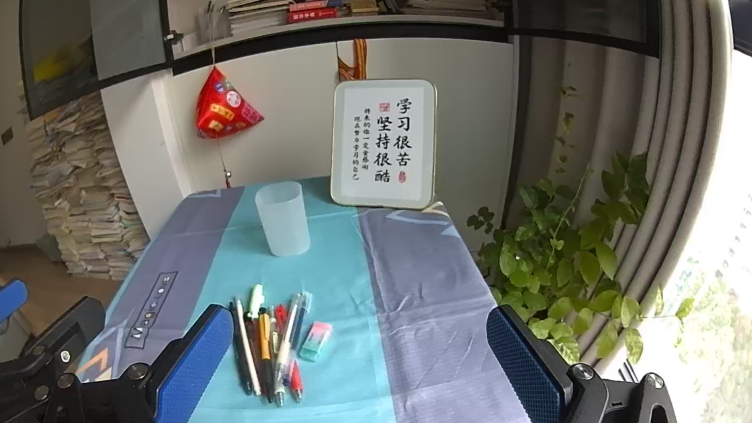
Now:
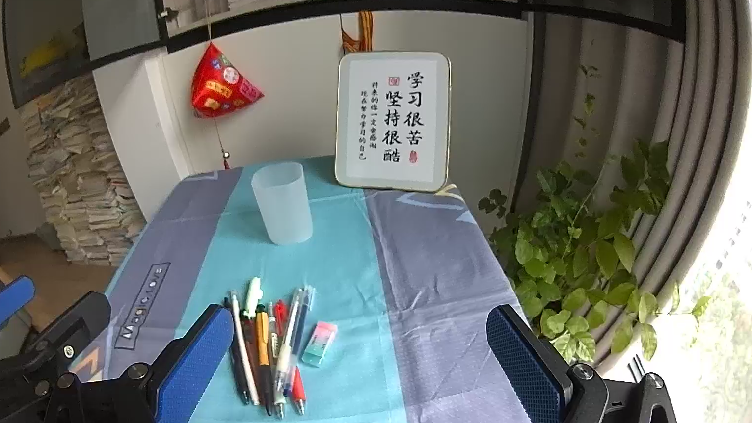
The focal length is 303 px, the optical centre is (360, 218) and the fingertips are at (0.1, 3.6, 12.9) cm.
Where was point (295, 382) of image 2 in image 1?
[293, 373]
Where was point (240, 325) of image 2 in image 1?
[244, 325]
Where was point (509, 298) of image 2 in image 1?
[488, 301]
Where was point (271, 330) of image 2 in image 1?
[272, 330]
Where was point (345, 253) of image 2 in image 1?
[339, 263]
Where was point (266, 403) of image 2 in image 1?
[267, 392]
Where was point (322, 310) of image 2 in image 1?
[318, 312]
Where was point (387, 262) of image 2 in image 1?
[377, 271]
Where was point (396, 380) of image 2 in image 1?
[384, 372]
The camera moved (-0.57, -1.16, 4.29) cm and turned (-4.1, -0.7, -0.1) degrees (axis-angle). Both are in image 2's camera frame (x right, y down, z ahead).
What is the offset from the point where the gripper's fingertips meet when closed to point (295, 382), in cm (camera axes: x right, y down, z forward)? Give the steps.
Match in image 1: (293, 373)
Lens distortion: large, but it has little effect on this depth
Corrected for the turn = (293, 373) rotated by (4.1, 0.7, 0.1) degrees = (299, 346)
Shift in y = 346 - 382 = -36 px
Pixels from centre = 346 - 218 = 128 px
Depth = (focal length × move down - pixels from centre × move ahead) / shift = (303 × (-1.16) - 128 × 4.29) / (-36) = (-351.48 - 549.12) / (-36) = -900.6 / (-36) = 25.0 cm
Right of the camera ≈ -6.1 cm
Down from the camera ≈ 15.3 cm
From the fingertips = (right, down, depth) - fingertips = (-6.1, 15.3, 25.0) - (0.1, 3.6, 12.9) = (-6.2, 11.7, 12.1) cm
Between the fingers? no
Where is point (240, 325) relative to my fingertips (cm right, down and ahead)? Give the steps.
Match in image 1: (244, 325)
Lens distortion: large, but it has little effect on this depth
Corrected for the turn = (244, 325) rotated by (4.1, 0.7, 0.1) degrees = (251, 301)
Shift in y = 301 - 325 = -24 px
Pixels from centre = 301 - 218 = 83 px
Depth = (focal length × move down - pixels from centre × move ahead) / shift = (303 × (-1.16) - 83 × 4.29) / (-24) = (-351.48 - 356.07) / (-24) = -707.55 / (-24) = 29.5 cm
Right of the camera ≈ -13.0 cm
Down from the camera ≈ 11.5 cm
From the fingertips = (right, down, depth) - fingertips = (-13.0, 11.5, 29.5) - (0.1, 3.6, 12.9) = (-13.1, 7.9, 16.6) cm
Between the fingers? no
